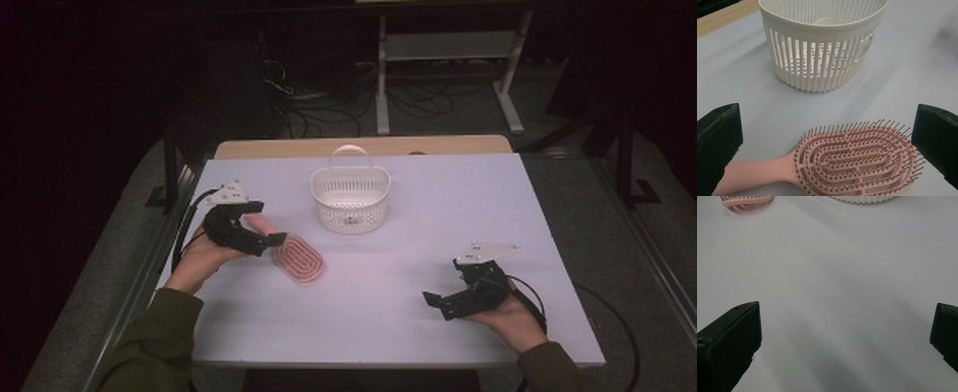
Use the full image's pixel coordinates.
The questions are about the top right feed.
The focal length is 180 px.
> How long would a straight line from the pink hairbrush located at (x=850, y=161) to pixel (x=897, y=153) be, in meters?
0.051 meters.
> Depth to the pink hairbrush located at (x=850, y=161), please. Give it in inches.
7.1 inches.
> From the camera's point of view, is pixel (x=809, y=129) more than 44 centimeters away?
Nope.
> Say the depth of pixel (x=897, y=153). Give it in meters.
0.190 meters.
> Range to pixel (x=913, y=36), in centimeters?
35.0 centimeters.
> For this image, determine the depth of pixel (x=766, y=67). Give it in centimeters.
25.4 centimeters.
